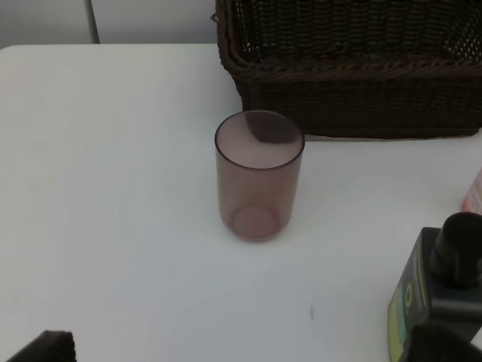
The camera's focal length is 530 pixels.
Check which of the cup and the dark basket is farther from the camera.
The dark basket.

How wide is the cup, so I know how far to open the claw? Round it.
6 cm.

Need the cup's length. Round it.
11 cm.

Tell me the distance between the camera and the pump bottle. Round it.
31 cm.

